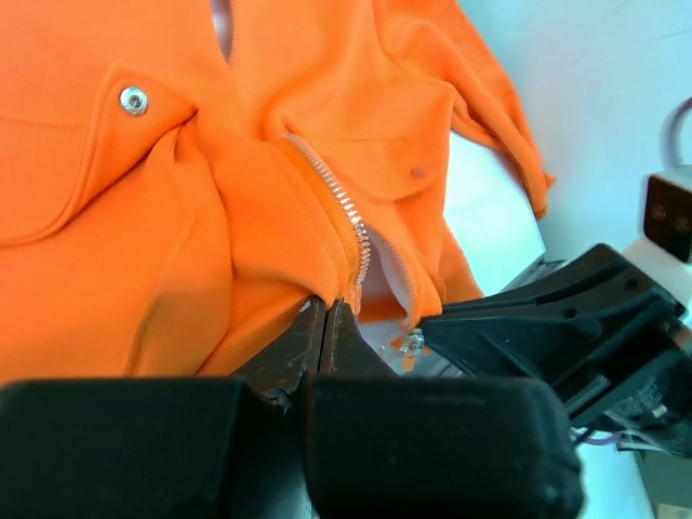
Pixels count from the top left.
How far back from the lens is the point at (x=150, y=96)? That's 9.4 inches.
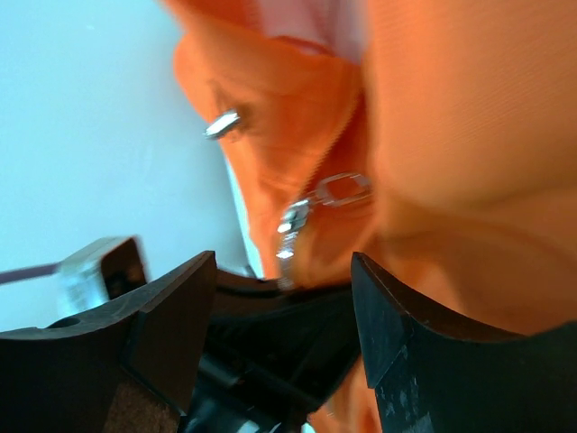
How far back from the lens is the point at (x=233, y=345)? That's 7.5 inches.
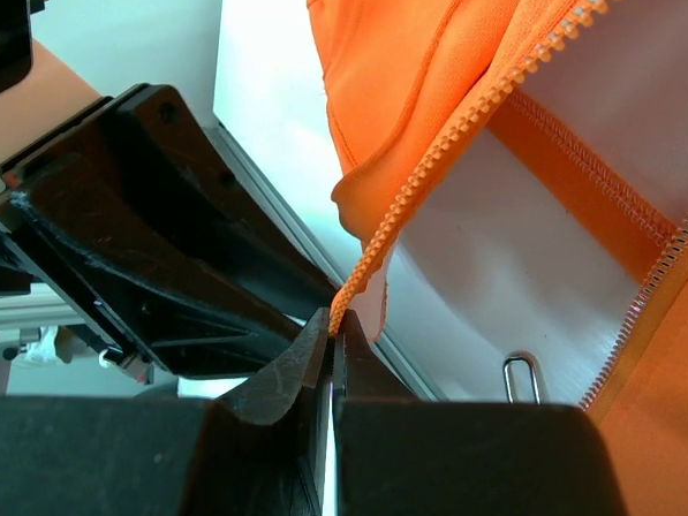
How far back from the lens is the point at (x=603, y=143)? That's 5.7 inches.
